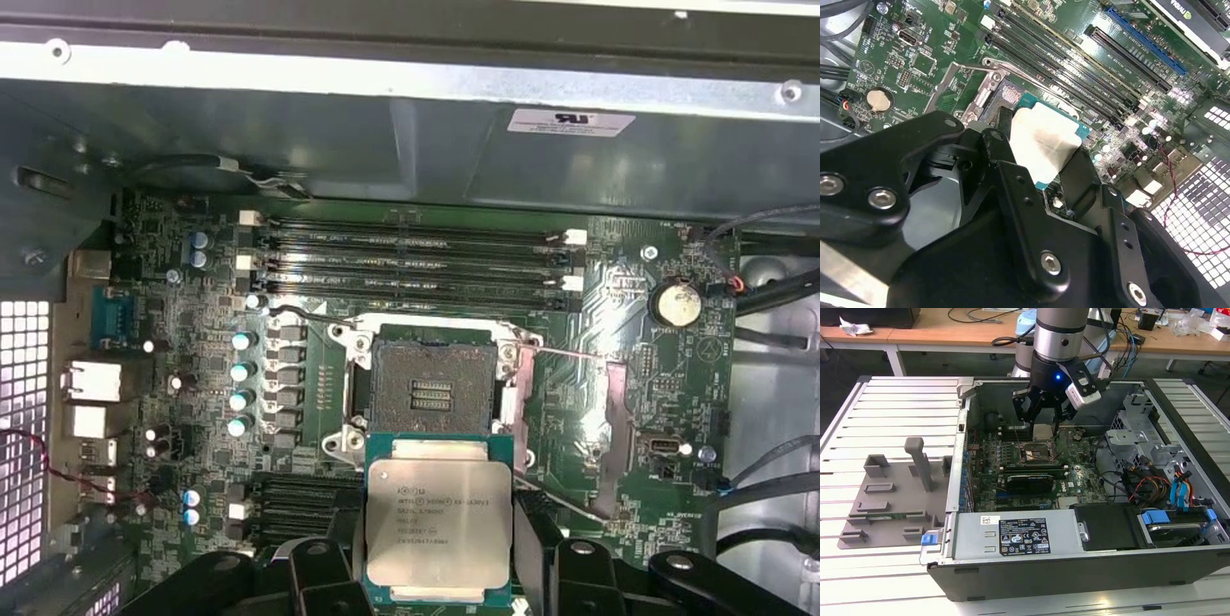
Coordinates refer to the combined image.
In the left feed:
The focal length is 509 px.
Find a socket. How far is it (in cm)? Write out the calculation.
Pixel: (435, 386)
Endpoints: (370, 385), (494, 390)
Size in the image = √((494 - 370)² + (390 - 385)²) = 124 px
True size ≈ 5.9 cm
Distance from the camera = focal length × true size / size in the image = 509 × 5.9 / 124 = 24.2 cm
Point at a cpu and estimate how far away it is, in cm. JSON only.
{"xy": [439, 526], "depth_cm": 14.6}
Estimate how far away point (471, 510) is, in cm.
14.6
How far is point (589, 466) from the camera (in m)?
0.246
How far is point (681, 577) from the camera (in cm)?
9.7
